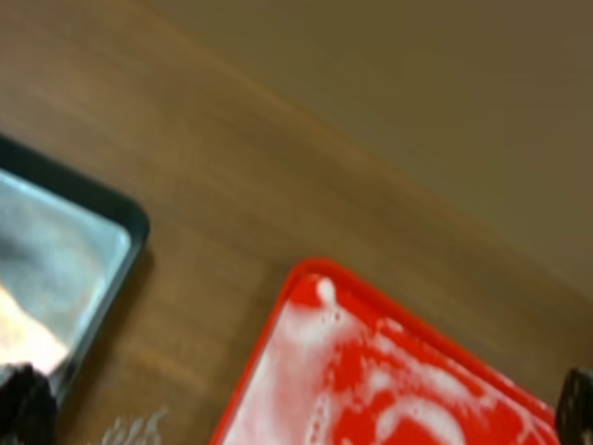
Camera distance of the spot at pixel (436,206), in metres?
It's about 0.680 metres away.
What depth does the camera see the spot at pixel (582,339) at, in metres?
I'd estimate 0.691 metres.
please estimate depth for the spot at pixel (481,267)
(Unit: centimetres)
Estimated at 66.1 centimetres.
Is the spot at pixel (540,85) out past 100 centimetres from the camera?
No
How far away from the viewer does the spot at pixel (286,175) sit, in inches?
Estimated at 22.7 inches.
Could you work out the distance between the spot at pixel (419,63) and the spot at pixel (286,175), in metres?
Somewhere around 0.194 metres.
